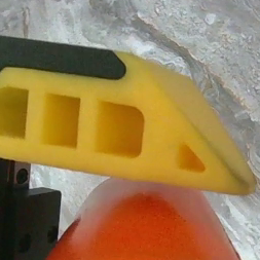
- Depth check: is pixel column 127, row 144 in front of pixel column 38, row 4 from the camera's point of view? Return a boolean.
- True
- What's the camera depth reading for pixel column 125, row 226? Answer in a sentence.
- The distance from the camera to pixel column 125, row 226 is 82 mm.
- Can you tell how far pixel column 55, row 103 is from the camera? Answer in a sentence.
- The estimated depth of pixel column 55, row 103 from the camera is 86 mm.
- Are the camera and pixel column 144, row 252 separated by more than 50 mm? Return a boolean.
- True
- Measure how far pixel column 127, row 144 and pixel column 125, row 226 are from each other. Answer in a sentence.
- A straight line from pixel column 127, row 144 to pixel column 125, row 226 would be 17 mm long.
- Between pixel column 38, row 4 and pixel column 194, row 156, how far is it? Answer in a sentence.
- Pixel column 194, row 156 and pixel column 38, row 4 are 490 mm apart.
- Depth estimate for pixel column 194, row 156, please. Answer in a sentence.
- From the look of it, pixel column 194, row 156 is 83 mm from the camera.
- camera to pixel column 22, row 125 distance pls
Answer in a sentence.
- Pixel column 22, row 125 appears at a camera distance of 93 mm.
